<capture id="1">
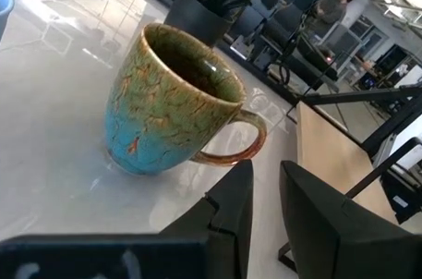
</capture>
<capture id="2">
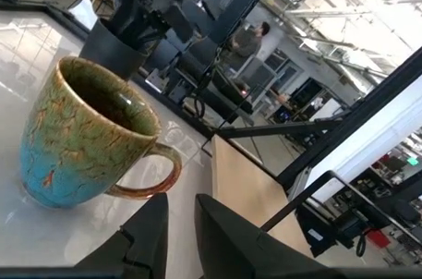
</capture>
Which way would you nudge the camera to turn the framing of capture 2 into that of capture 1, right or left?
Left
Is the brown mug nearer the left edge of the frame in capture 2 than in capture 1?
Yes
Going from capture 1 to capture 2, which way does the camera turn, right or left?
Right
